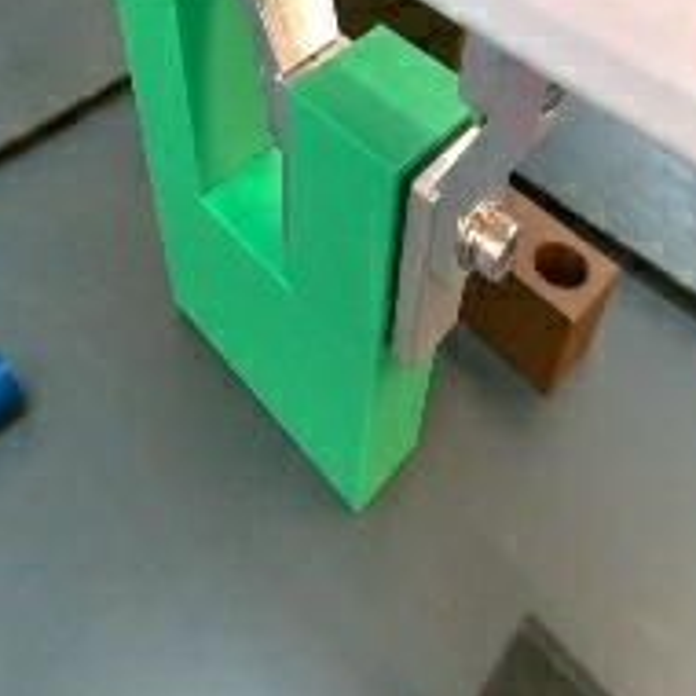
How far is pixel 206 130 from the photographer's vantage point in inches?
6.60

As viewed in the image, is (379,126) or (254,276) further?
(254,276)

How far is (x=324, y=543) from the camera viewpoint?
0.583 feet

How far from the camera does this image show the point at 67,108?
289mm

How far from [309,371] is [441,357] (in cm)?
6.7

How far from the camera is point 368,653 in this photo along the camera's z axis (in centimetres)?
16.1

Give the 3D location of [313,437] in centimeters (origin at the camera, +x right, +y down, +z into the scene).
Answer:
(-1.1, 2.2, 18.6)

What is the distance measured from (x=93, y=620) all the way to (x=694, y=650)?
17.5 cm

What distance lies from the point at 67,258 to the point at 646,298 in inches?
9.52

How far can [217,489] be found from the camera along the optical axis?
0.612 feet

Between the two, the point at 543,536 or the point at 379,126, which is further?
the point at 543,536

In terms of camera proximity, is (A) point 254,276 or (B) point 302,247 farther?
(A) point 254,276

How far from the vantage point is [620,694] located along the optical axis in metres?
0.158

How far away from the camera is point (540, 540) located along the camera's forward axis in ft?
0.595

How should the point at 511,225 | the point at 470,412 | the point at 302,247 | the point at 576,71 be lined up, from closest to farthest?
the point at 576,71
the point at 511,225
the point at 302,247
the point at 470,412

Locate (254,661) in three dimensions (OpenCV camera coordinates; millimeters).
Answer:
(-26, 67, 158)

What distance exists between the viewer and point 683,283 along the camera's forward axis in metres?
0.231

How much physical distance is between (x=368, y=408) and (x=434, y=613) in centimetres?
5.2

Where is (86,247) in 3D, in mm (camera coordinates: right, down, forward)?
(-113, -32, 244)

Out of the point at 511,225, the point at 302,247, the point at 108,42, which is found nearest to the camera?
the point at 511,225

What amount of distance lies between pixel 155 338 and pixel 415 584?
0.120 meters

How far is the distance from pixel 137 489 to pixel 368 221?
10.9 cm

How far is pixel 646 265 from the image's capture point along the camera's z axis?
24.2 centimetres
